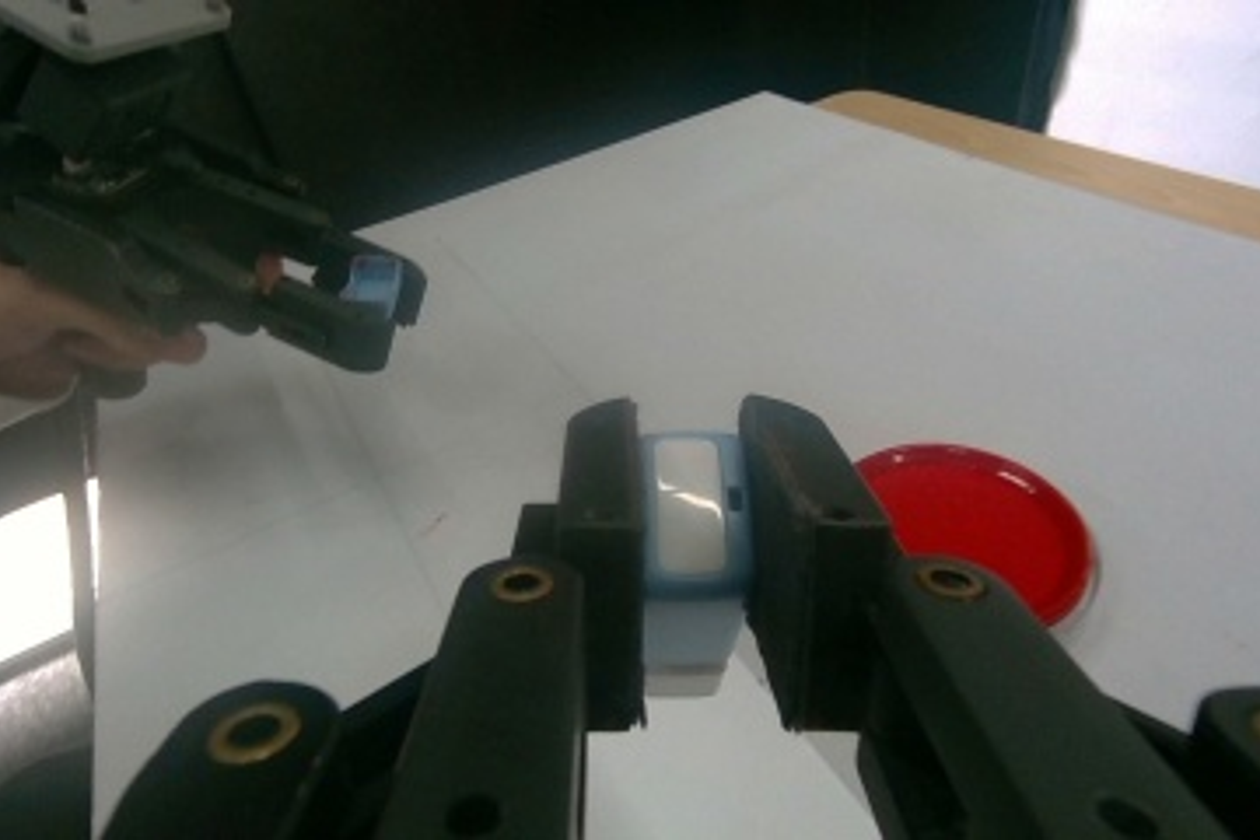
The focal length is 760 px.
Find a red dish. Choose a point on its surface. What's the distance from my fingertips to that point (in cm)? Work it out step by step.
Where the fingertips would meet: pixel (681, 463), depth: about 11.2 cm
Red dish: pixel (974, 512), depth: about 23.4 cm
Ahead = object depth - fingertip depth = 23.4 - 11.2 = 12.2 cm
Right of the fingertips: about 10.0 cm
Down from the fingertips: about 2.2 cm
Distance = sqrt(ahead^2 + right^2 + down^2) = sqrt(12.2^2 + 10.0^2 + 2.2^2) = 15.9 cm
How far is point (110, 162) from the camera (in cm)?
24.0
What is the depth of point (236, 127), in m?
1.068
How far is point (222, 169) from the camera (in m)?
0.274
